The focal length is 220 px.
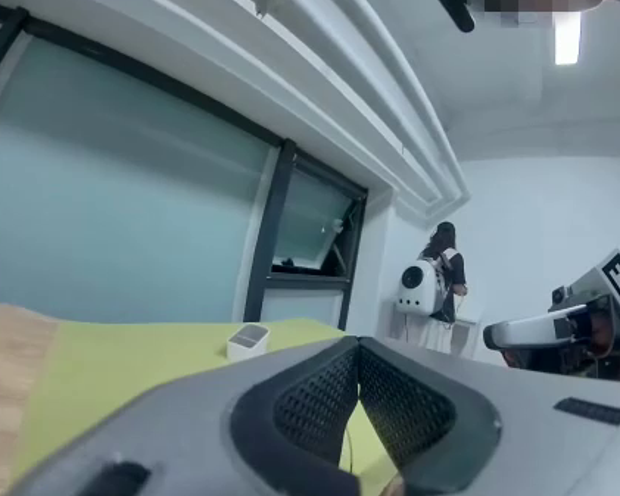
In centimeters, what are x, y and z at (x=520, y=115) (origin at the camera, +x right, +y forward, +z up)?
(240.7, 159.8, 155.2)

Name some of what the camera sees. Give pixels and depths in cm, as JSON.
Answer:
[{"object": "small white block", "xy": [246, 339], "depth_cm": 70.5}]

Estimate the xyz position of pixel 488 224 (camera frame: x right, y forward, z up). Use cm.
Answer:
(186.8, 187.0, 22.4)

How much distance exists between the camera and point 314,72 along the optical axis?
0.96m

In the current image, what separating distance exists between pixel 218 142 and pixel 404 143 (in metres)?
1.23

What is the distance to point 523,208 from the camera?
159.6 cm

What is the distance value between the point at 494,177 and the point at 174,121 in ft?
9.40

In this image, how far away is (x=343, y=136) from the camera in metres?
1.31

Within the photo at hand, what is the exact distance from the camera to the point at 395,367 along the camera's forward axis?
0.07 metres

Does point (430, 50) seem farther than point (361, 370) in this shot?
Yes

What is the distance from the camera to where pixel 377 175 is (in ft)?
5.30

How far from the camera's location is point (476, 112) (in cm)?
201.1

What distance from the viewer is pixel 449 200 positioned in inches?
86.64

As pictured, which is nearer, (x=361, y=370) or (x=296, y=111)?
(x=361, y=370)

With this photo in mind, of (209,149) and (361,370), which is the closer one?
(361,370)

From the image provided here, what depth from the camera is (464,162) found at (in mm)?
2109

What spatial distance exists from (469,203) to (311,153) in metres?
1.86

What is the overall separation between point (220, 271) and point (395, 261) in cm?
144.5
